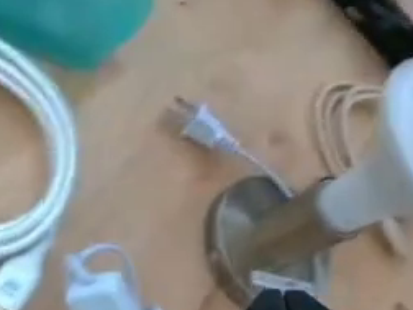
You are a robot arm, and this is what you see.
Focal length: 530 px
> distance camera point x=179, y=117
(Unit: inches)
Approx. 15.0 in
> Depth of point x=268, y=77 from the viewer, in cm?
Approx. 45.7 cm
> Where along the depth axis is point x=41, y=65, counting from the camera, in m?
Approx. 0.339 m
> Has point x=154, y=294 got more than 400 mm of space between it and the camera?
No
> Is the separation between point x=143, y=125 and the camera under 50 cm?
Yes
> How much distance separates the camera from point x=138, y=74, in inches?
Approx. 14.9 in
